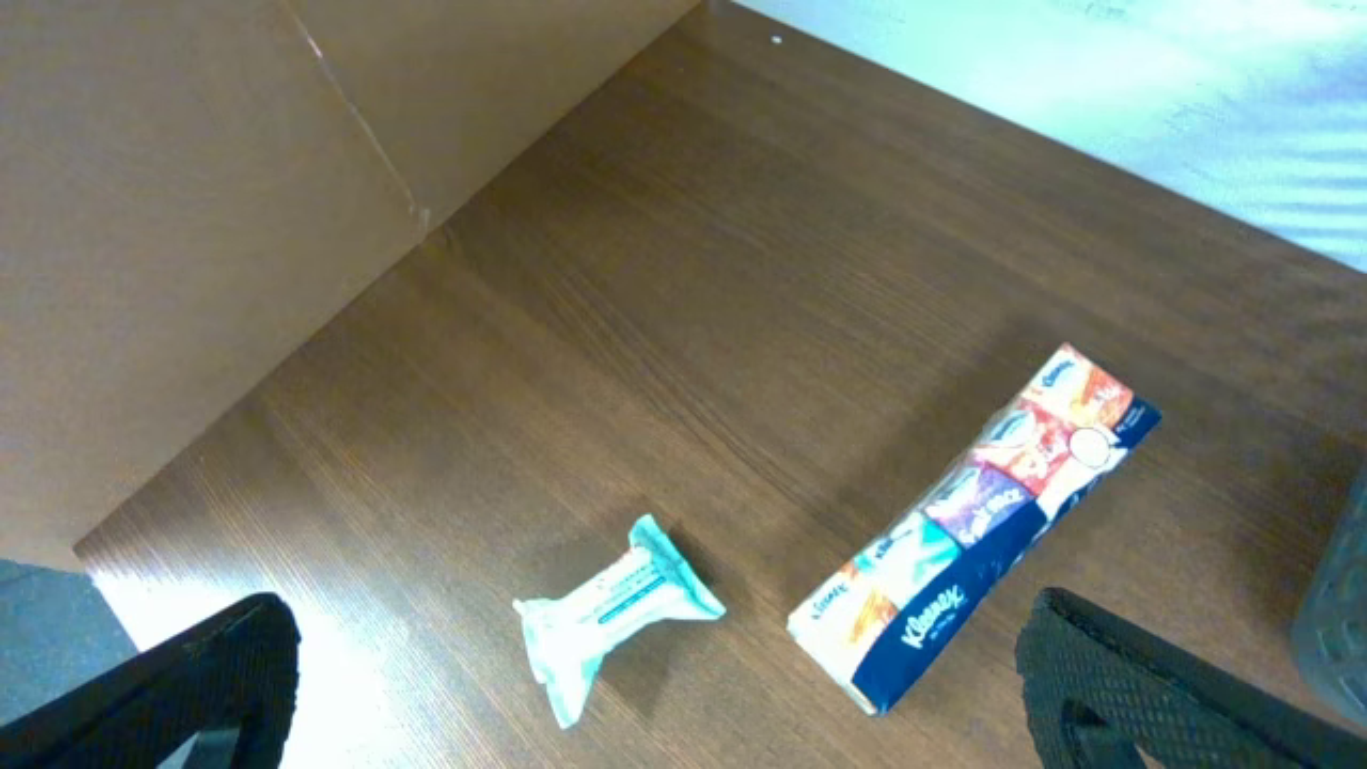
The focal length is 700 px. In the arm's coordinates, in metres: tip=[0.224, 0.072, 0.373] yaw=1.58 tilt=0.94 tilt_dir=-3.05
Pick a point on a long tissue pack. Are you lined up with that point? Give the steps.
Long tissue pack: at (972, 530)
Where the gripper would land if lowered vertically: (745, 721)
Gap right in the picture: about 0.140 m
Gap up in the picture: about 0.102 m
Picture right, in the arm's axes = (cos(yaw), sin(yaw)) = (cos(1.58), sin(1.58)) = (-0.009, 1.000)
Picture up, in the arm's axes = (-sin(yaw), cos(yaw)) = (-1.000, -0.009)
Move = gap right * picture right + gap up * picture up = 0.140 * (-0.009, 1.000) + 0.102 * (-1.000, -0.009) = (-0.103, 0.139) m
New position = tip + move = (0.224, 0.072) + (-0.103, 0.139) = (0.121, 0.211) m
Length of the move = sqrt((-0.103)^2 + 0.139^2) = 0.173 m
Lined up (within 0.02 m)? 0.173 >= 0.02, so no
